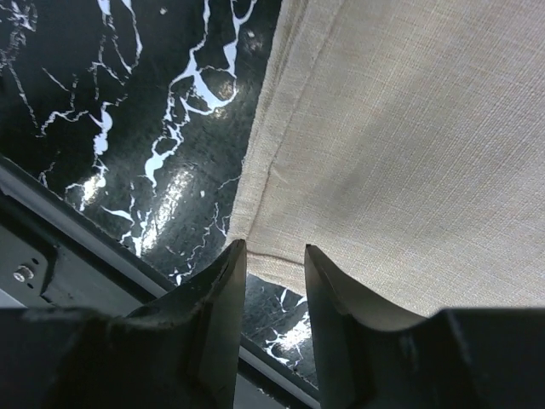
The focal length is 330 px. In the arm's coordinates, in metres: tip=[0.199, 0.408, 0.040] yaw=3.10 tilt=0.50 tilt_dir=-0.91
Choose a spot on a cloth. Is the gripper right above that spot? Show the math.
Cloth: at (396, 155)
Spot straight below the gripper: (287, 226)
Error right in the image: about 0.045 m
Error up in the image: about 0.041 m
Image right, in the arm's axes = (cos(yaw), sin(yaw)) = (cos(3.10), sin(3.10)) = (-0.999, 0.042)
Image up, in the arm's axes = (-sin(yaw), cos(yaw)) = (-0.042, -0.999)
Move = error right * image right + error up * image up = 0.045 * (-0.999, 0.042) + 0.041 * (-0.042, -0.999) = (-0.047, -0.039) m
New position = tip + move = (0.199, 0.408) + (-0.047, -0.039) = (0.152, 0.369) m
Length of the move = sqrt((-0.047)^2 + (-0.039)^2) = 0.061 m
Lined up (within 0.02 m)? 0.061 >= 0.02, so no
